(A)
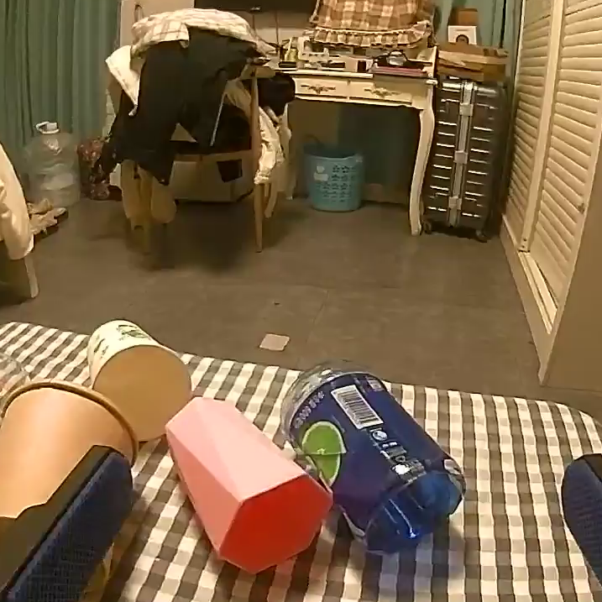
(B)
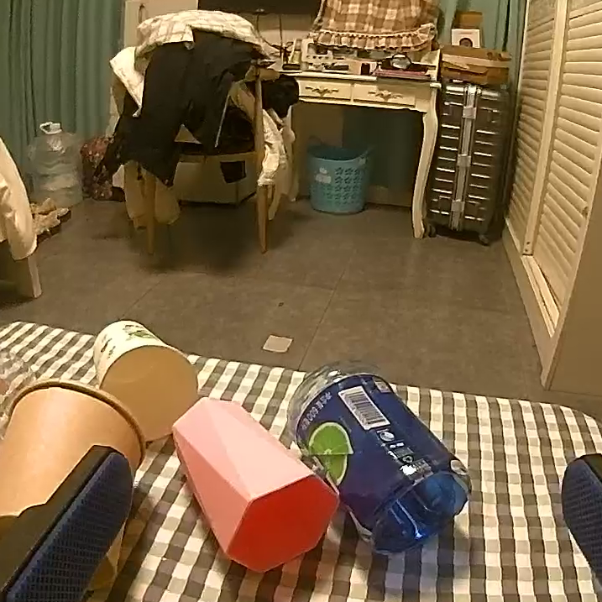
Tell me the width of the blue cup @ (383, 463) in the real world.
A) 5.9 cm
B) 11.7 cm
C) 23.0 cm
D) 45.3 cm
A)

